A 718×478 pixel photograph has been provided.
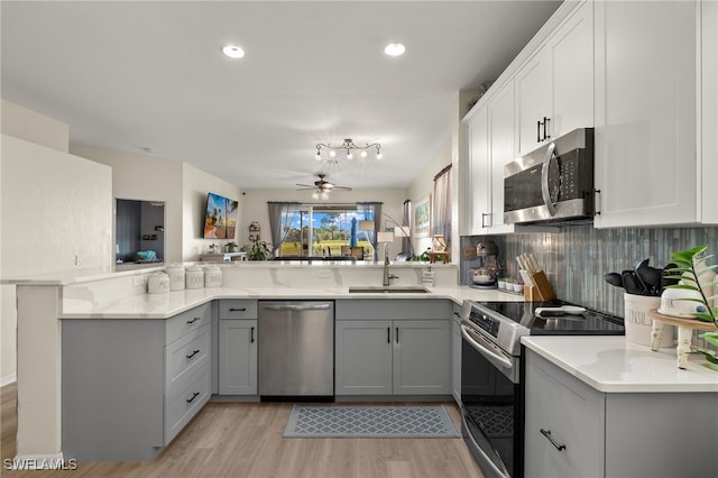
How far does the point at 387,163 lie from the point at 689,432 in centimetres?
573

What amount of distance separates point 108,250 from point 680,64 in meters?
5.41

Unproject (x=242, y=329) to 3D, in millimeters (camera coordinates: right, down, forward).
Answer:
(-898, 698, 2947)

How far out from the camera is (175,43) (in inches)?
102

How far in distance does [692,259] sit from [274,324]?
2513mm

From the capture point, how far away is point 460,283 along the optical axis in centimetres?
344

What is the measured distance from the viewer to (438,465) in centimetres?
215

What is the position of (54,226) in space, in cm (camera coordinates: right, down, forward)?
(-307, -13, 384)

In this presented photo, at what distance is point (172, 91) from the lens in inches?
134

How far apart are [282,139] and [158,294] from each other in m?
2.79

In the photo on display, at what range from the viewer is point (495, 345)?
1.77m

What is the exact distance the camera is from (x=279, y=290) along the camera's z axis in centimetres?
327

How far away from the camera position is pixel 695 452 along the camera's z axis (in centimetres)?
109

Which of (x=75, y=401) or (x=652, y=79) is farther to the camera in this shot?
(x=75, y=401)

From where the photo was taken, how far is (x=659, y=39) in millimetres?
1262

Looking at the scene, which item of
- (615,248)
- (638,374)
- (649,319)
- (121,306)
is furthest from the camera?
(121,306)

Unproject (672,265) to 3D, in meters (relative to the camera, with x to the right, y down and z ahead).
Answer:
(1.20, 0.10, 1.46)

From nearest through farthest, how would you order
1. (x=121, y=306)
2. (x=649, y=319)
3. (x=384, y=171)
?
(x=649, y=319), (x=121, y=306), (x=384, y=171)

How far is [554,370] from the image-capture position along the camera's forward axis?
4.46 ft

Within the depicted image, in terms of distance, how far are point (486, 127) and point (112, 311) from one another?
2.78 m

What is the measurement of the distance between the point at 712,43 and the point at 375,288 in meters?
2.66

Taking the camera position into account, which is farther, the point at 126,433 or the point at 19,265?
the point at 19,265

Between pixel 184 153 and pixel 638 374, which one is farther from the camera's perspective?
pixel 184 153
